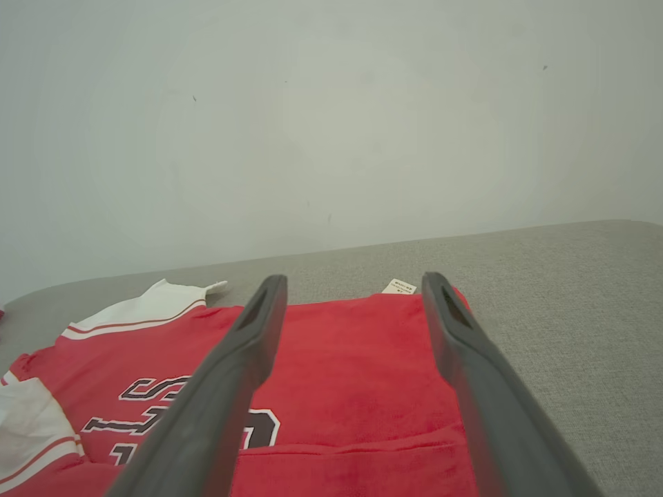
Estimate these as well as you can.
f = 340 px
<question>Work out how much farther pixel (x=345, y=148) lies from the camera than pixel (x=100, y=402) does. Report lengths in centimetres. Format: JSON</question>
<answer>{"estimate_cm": 31.6}</answer>
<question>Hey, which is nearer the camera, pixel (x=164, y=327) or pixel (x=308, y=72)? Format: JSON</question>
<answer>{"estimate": "pixel (x=164, y=327)"}</answer>
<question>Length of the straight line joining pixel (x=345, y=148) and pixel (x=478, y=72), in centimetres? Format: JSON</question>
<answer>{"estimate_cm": 24.1}</answer>
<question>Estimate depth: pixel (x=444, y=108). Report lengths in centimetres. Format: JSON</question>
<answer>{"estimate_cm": 54.7}</answer>
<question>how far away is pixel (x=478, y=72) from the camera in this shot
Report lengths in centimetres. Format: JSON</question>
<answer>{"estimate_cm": 52.0}</answer>
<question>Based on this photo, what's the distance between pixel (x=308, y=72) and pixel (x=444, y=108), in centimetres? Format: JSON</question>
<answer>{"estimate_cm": 22.6}</answer>
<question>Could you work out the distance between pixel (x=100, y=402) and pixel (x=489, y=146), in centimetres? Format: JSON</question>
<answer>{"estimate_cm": 60.8}</answer>
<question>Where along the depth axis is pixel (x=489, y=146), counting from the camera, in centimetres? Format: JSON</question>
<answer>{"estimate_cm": 55.3}</answer>
